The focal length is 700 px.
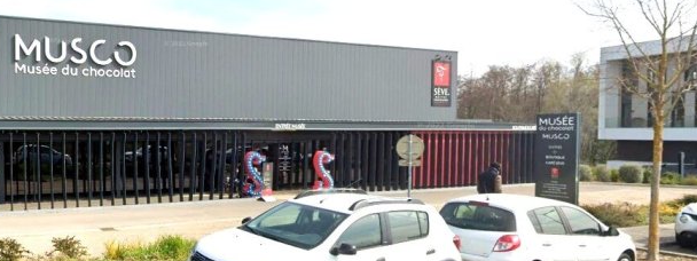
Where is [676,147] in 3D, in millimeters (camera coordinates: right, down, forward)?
(23394, 1198, 53422)

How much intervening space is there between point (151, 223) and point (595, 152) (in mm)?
45528

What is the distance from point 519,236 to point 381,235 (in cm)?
236

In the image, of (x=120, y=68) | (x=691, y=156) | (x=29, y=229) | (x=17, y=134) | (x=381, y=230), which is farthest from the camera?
(x=691, y=156)

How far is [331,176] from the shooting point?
2559 centimetres

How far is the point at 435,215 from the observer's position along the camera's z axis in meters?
8.79

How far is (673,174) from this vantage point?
3517cm

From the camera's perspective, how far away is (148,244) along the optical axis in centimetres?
1173

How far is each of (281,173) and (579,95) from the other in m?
45.6

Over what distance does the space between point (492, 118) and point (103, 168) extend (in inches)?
2228

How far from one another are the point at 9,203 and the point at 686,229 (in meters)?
17.1

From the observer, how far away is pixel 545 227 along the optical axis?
10.0 m

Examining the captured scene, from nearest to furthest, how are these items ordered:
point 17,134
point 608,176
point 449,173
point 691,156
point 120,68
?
point 17,134 → point 120,68 → point 449,173 → point 608,176 → point 691,156

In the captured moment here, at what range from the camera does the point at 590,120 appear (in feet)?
214

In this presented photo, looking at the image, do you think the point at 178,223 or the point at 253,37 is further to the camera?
the point at 253,37

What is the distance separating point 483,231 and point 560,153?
720cm

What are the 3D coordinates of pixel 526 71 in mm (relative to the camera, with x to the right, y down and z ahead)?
(18066, -6049, 74357)

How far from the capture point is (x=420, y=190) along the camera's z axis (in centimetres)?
2757

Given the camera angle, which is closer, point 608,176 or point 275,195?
point 275,195

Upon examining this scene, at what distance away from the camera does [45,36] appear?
20.8 meters

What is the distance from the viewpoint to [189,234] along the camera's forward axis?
49.1 feet

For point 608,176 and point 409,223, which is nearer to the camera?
point 409,223

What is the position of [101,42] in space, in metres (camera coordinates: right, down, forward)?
(-7.99, -2.85, 21.93)
